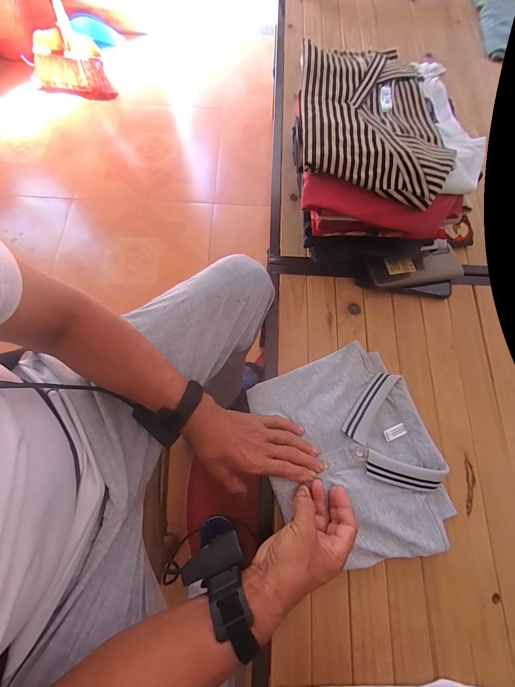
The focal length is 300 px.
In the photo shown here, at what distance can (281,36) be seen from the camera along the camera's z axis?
829 millimetres

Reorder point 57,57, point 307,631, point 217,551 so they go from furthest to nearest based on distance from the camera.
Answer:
point 57,57, point 307,631, point 217,551

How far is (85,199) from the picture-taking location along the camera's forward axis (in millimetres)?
1086

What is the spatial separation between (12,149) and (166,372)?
1.432 meters

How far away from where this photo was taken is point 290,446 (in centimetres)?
40.4

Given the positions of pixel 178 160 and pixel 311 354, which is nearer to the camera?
pixel 311 354

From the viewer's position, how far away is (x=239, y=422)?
1.350 ft

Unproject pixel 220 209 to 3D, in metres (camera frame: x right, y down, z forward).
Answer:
(-0.130, -0.475, 1.051)

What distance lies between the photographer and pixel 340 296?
0.520 m

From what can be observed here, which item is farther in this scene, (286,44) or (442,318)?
(286,44)

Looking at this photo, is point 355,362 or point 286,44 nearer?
point 355,362

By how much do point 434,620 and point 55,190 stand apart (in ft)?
4.998

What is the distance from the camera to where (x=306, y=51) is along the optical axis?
0.483 metres

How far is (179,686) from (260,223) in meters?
1.027

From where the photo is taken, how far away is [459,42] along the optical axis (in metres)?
0.792

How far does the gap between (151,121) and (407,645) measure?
159.5 cm

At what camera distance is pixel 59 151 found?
113.8 centimetres

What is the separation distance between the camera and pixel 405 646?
366mm

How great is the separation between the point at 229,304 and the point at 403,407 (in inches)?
11.88

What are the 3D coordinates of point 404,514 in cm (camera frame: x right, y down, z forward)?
(19.7, 22.9, 39.6)

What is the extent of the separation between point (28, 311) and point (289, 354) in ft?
1.106

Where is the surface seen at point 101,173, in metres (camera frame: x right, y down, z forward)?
(-0.588, -0.640, 1.116)

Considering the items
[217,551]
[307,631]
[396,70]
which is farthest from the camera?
[396,70]
